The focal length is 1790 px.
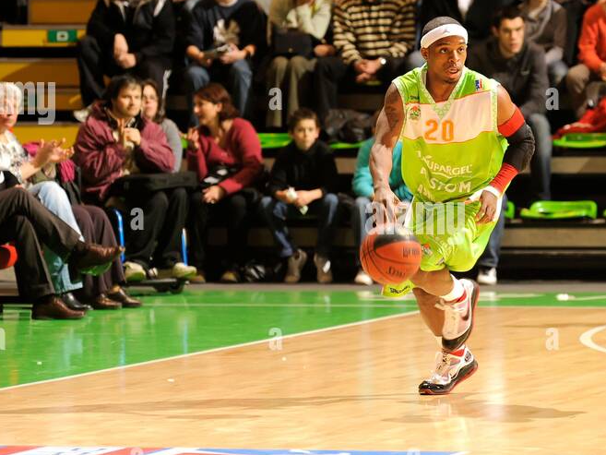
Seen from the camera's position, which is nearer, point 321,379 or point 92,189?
point 321,379

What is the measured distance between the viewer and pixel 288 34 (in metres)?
16.3

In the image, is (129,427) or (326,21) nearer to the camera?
(129,427)

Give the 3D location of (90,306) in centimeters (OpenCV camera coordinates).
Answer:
(-156, 58, 1326)

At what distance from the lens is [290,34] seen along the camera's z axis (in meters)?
16.3

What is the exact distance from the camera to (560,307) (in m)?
13.2

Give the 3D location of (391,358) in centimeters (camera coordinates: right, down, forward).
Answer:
(51, 75, 1021)

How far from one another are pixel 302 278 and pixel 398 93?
7361mm

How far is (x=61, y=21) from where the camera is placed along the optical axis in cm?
1830

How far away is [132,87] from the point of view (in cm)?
1396

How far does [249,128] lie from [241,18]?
5.15 ft

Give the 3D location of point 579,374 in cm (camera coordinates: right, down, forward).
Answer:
(147, 78, 941)

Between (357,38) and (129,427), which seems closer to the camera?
(129,427)

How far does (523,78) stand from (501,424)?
7719mm

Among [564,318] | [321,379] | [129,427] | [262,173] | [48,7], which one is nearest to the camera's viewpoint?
[129,427]

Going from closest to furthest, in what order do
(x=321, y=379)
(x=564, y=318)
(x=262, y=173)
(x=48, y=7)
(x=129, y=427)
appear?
1. (x=129, y=427)
2. (x=321, y=379)
3. (x=564, y=318)
4. (x=262, y=173)
5. (x=48, y=7)

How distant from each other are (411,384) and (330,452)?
208 cm

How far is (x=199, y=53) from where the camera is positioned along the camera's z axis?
16265 millimetres

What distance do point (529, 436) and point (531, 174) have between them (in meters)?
8.07

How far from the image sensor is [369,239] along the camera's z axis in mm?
8326

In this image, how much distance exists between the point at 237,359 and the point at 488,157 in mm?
2349

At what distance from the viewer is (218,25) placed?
653 inches

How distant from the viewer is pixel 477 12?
1584 centimetres
